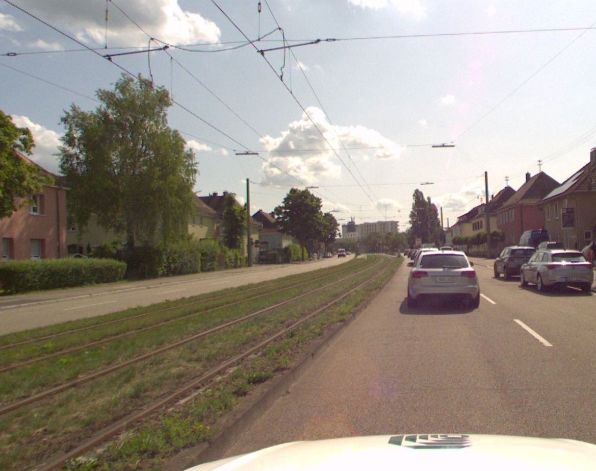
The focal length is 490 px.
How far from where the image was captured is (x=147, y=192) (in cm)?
4585

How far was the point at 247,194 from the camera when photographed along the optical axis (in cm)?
6352

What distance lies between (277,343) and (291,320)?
3098 mm

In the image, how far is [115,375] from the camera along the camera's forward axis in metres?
6.44

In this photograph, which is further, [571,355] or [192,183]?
[192,183]

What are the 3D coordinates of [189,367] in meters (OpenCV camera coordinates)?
(-1.28, 1.69, 6.94)

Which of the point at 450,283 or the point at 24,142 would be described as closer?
the point at 450,283

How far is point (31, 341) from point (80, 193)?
32.7 meters

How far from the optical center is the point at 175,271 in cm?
4438

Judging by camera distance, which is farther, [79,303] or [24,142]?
[24,142]

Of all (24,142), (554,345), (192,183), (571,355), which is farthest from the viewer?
(192,183)

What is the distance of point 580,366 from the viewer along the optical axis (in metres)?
5.64

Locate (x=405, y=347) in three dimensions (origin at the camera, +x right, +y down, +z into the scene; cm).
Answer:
(169, 172, 746)

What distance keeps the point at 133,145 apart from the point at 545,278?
34.2 m

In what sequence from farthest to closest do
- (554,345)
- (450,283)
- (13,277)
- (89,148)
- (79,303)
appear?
(89,148)
(13,277)
(79,303)
(450,283)
(554,345)

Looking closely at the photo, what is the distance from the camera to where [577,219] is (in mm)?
36041

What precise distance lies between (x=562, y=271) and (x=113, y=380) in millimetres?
13111

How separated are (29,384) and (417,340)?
16.8 ft

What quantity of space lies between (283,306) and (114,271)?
83.9ft

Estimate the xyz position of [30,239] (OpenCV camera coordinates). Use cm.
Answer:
(-1575, 32, 3609)

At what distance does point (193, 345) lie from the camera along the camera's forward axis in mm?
8357

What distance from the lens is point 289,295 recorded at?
17.2 metres

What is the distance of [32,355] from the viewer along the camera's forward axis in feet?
28.5
